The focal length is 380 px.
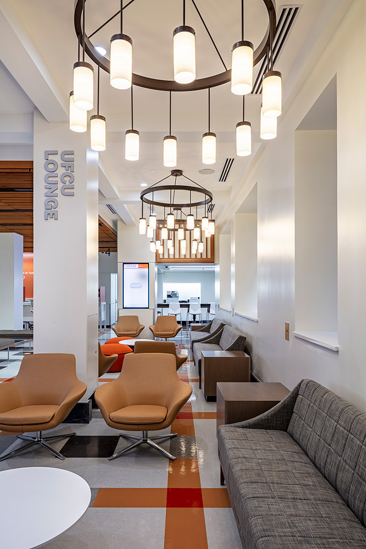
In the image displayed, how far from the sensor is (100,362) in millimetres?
5449

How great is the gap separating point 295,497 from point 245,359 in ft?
10.2

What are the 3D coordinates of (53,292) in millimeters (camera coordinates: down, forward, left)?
(205, 4375, 1488)

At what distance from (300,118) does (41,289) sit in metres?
3.28

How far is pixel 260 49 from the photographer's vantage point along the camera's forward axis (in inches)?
86.4

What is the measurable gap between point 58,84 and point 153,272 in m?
7.86

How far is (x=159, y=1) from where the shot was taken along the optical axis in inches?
111

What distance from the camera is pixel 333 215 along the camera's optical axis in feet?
12.4

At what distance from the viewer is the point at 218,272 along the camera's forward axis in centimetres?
1152

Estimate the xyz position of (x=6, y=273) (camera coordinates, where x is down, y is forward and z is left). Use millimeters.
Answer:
(-40, 11336, 5243)

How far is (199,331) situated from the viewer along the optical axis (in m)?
9.57

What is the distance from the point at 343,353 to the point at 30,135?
421cm

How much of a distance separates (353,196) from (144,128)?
2.90 meters

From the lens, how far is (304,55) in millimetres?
3317

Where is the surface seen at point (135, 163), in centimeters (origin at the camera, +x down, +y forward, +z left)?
(-194, 664, 83)

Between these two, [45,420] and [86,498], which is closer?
[86,498]

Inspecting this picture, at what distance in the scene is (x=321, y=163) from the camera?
3.80 meters

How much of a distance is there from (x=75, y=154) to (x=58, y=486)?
350 cm

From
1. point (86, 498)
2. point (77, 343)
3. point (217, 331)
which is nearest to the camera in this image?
point (86, 498)

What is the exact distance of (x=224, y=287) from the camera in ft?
36.3

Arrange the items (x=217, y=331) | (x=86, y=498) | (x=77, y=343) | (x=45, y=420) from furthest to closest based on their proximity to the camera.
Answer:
(x=217, y=331), (x=77, y=343), (x=45, y=420), (x=86, y=498)

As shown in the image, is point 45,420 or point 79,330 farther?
point 79,330

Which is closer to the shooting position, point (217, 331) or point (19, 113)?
point (19, 113)
